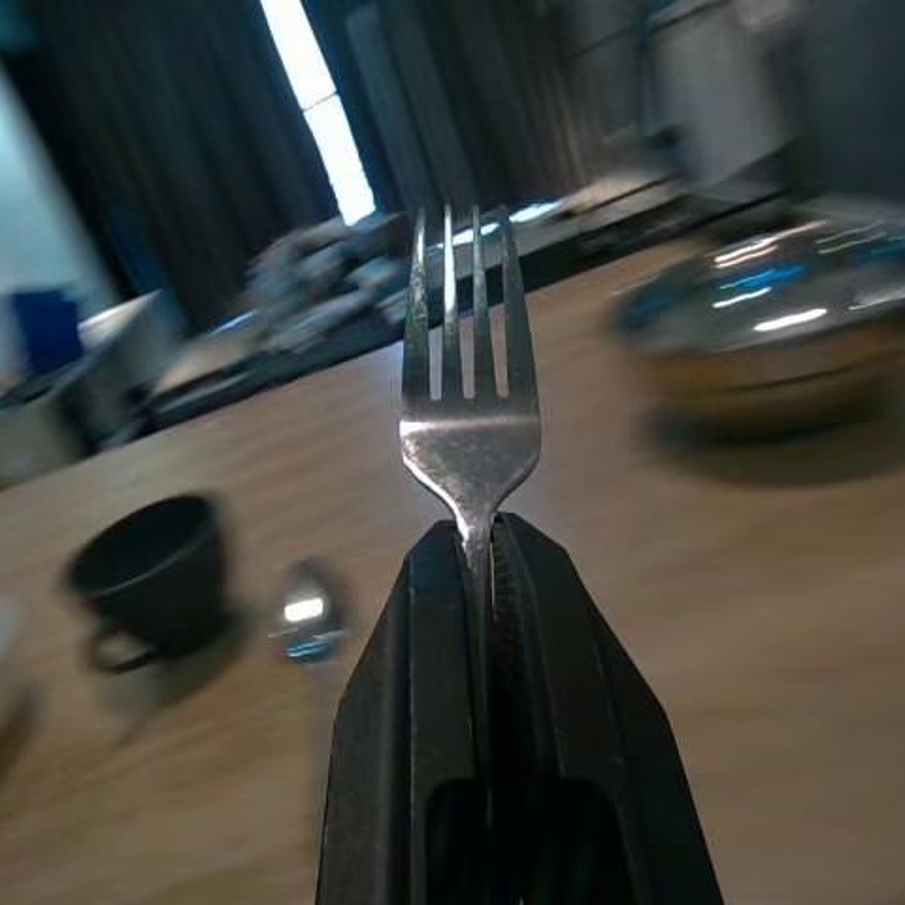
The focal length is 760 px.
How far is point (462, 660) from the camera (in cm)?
7.4
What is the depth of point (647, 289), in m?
0.40
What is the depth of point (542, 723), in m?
0.07
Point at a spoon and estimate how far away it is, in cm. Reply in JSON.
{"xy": [310, 630], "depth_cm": 35.2}
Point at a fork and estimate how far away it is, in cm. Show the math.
Location: (470, 444)
Edge pixels: (406, 464), (534, 464)
Apparent span = 534 − 406 = 128 px
Actual span ≈ 2.0 cm
Distance from the camera = focal length × actual span ÷ apparent span = 760 × 2.0 ÷ 128 = 11.9 cm
